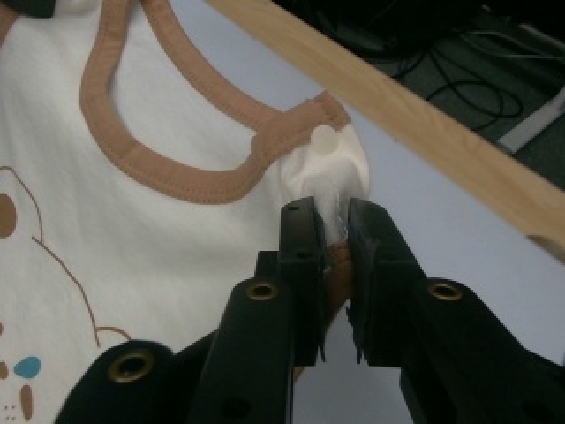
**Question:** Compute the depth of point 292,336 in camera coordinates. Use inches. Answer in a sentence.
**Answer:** Point 292,336 has a depth from the camera of 2.4 in.

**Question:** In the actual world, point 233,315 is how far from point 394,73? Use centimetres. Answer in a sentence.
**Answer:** Taking depth into account, point 233,315 and point 394,73 are 162.6 cm apart.

